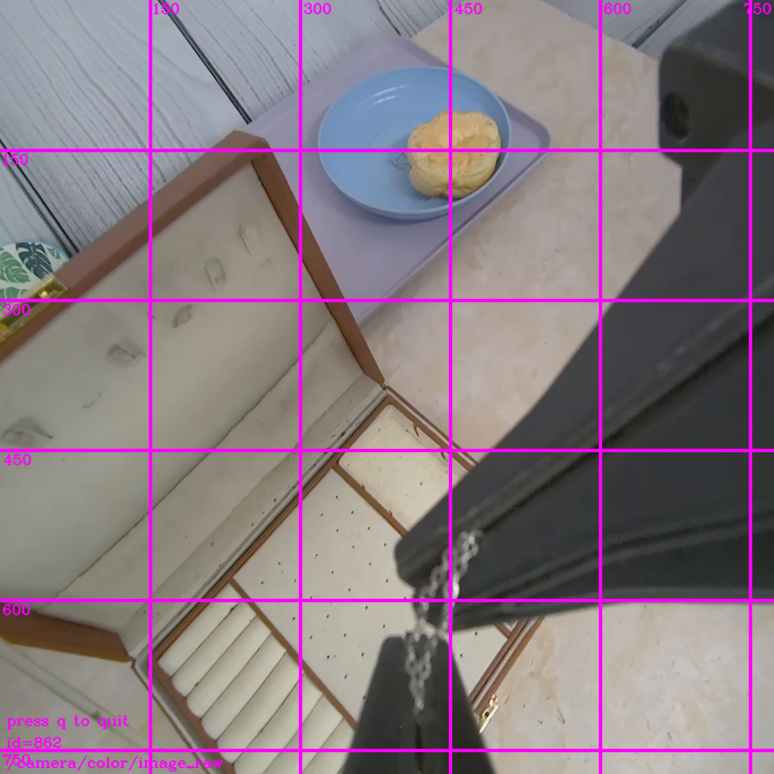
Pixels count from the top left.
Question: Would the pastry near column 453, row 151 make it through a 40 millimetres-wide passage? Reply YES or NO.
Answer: NO.

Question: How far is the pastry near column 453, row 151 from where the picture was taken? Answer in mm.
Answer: Roughly 435 millimetres.

